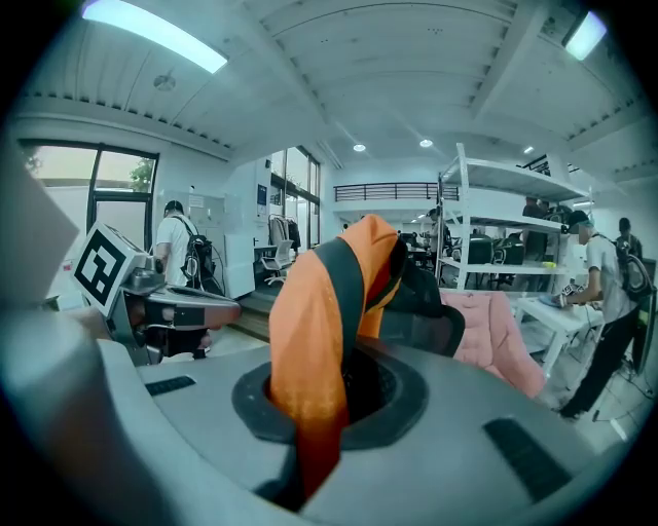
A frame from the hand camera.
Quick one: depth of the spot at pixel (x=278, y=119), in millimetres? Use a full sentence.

The distance between the lens and the spot at pixel (x=278, y=119) is 1609 millimetres.

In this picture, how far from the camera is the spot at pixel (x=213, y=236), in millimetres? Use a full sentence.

The spot at pixel (x=213, y=236) appears at a camera distance of 1885 millimetres.

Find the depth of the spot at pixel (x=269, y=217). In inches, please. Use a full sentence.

Looking through the camera, the spot at pixel (x=269, y=217) is about 137.5 inches away.

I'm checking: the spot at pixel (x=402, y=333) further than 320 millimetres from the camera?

Yes

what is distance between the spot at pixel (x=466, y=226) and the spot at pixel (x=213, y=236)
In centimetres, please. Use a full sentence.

A straight line from the spot at pixel (x=466, y=226) to the spot at pixel (x=213, y=236) would be 284.2 centimetres long.

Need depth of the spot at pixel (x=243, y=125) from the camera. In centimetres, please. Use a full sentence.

Relative to the camera, the spot at pixel (x=243, y=125) sits at a depth of 162.5 centimetres.

